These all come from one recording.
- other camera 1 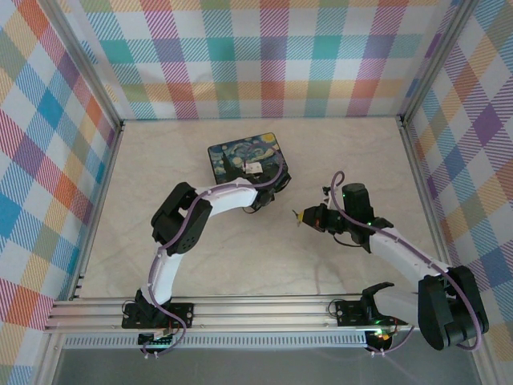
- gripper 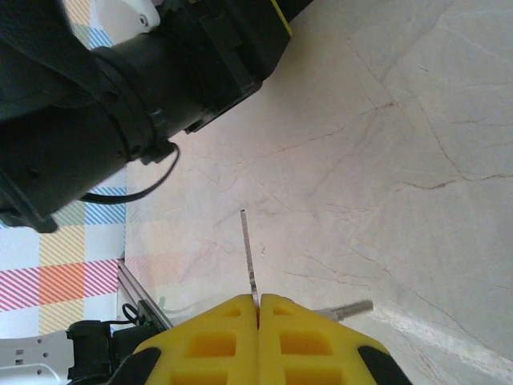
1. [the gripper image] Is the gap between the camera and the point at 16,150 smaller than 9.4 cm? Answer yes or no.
no
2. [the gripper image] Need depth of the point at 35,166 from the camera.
12.5 cm
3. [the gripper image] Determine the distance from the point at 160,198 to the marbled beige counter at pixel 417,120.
41.7 cm
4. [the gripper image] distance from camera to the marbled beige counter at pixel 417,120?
16.6 cm
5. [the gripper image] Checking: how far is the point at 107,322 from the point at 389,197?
47.6 cm
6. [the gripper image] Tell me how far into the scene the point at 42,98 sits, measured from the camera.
10.7 cm
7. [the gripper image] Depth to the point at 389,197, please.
18.0 cm
